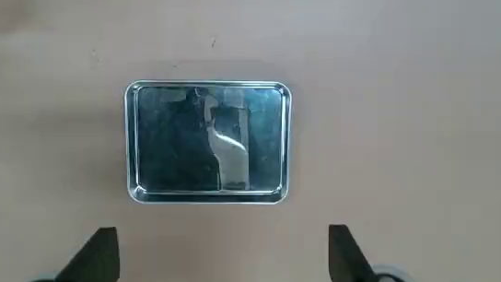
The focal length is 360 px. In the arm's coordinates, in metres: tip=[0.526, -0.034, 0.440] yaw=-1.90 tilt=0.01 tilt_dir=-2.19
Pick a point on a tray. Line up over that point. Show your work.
Tray: pixel (208, 140)
Going straight down, the gripper lands at: (239, 105)
Gap right in the picture ≈ -0.050 m
Gap up in the picture ≈ -0.057 m
Picture right, in the arm's axes = (cos(yaw), sin(yaw)) = (cos(-1.90), sin(-1.90)) = (-0.323, -0.946)
Picture up, in the arm's axes = (-sin(yaw), cos(yaw)) = (0.946, -0.323)
Move = gap right × picture right + gap up × picture up = -0.050 × (-0.323, -0.946) + (-0.057) × (0.946, -0.323) = (-0.038, 0.066) m
New position = tip + move = (0.526, -0.034) + (-0.038, 0.066) = (0.488, 0.032) m
Length of the move = √((-0.038)² + 0.066²) = 0.076 m
Lined up before moving (within 0.02 m)? 0.076 ≥ 0.02, so no
